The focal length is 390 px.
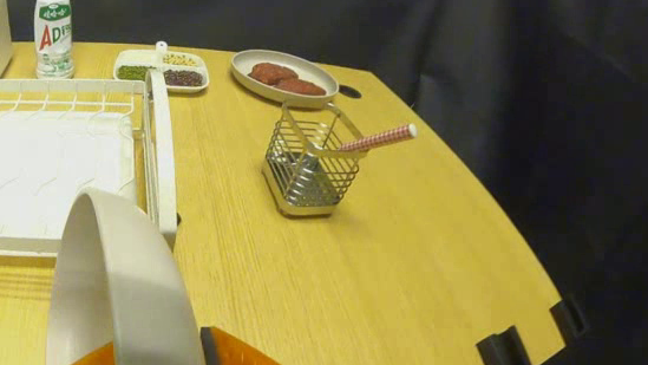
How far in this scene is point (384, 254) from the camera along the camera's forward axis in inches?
15.36

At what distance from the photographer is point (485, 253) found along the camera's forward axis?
444 millimetres

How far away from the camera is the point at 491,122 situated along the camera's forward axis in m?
0.936

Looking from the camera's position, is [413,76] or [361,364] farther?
[413,76]

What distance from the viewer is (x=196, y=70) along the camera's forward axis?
592 mm

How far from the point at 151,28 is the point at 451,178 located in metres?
0.709

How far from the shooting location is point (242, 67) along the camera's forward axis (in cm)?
65.4

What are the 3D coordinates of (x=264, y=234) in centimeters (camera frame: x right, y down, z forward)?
(-5.5, 5.7, 36.6)

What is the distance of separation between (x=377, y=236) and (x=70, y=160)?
1.142 feet

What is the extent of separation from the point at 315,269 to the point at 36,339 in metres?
0.248

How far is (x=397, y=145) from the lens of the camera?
581mm

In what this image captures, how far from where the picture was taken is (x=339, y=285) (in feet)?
1.122

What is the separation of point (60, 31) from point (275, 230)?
431mm

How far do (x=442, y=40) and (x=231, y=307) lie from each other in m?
1.026

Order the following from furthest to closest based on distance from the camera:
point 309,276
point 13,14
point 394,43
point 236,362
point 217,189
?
1. point 394,43
2. point 13,14
3. point 217,189
4. point 309,276
5. point 236,362

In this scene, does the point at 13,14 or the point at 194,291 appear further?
the point at 13,14

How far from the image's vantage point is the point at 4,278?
22.8 cm

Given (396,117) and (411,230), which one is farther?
(396,117)

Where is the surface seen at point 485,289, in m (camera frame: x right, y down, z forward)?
(0.195, 0.131, 0.398)

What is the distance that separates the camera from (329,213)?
1.354ft

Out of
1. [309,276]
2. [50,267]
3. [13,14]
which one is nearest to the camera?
[50,267]

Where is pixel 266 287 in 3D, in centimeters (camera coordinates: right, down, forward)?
(-4.5, 10.2, 31.6)

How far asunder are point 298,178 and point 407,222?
14.7cm
